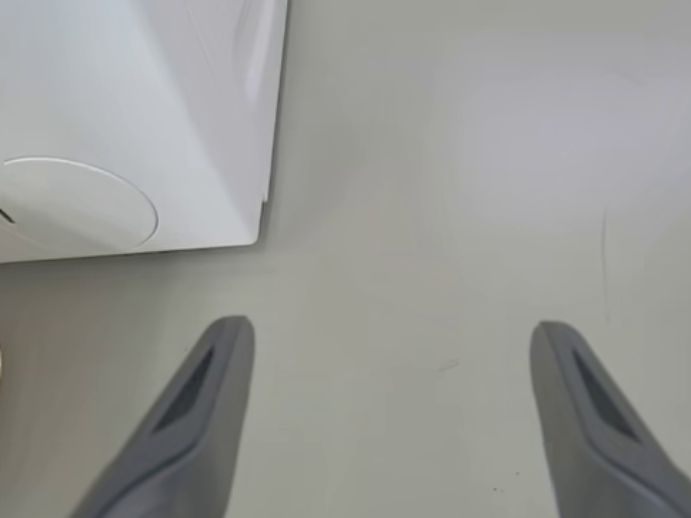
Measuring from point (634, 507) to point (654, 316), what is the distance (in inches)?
14.39

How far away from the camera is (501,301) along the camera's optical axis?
0.425 m

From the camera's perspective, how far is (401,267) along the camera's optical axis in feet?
1.483

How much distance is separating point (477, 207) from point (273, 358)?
0.548 feet

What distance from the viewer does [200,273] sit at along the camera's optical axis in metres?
0.479

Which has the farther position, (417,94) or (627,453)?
(417,94)

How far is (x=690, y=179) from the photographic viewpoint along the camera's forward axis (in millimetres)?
449

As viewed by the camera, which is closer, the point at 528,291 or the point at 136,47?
the point at 136,47

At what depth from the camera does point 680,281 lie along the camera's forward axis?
1.349 feet

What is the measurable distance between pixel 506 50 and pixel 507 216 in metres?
0.163

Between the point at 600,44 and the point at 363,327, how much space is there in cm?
29.6

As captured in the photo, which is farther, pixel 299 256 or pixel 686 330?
pixel 299 256

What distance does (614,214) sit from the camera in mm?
445

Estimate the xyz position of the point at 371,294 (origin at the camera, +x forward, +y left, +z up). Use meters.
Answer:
(0.445, -0.017, -0.022)

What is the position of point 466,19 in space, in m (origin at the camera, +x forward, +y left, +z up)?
(0.573, -0.102, 0.202)

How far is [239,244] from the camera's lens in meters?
0.463

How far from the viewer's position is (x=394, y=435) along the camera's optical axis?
393 millimetres

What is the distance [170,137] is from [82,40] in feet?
0.234

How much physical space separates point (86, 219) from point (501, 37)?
345mm

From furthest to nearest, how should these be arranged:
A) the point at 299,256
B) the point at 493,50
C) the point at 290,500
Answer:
the point at 493,50
the point at 299,256
the point at 290,500

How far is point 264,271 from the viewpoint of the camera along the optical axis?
471 mm

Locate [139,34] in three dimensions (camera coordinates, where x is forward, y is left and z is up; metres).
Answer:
(0.315, 0.093, 0.102)

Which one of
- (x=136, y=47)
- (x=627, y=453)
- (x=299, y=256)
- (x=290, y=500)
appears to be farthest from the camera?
(x=299, y=256)
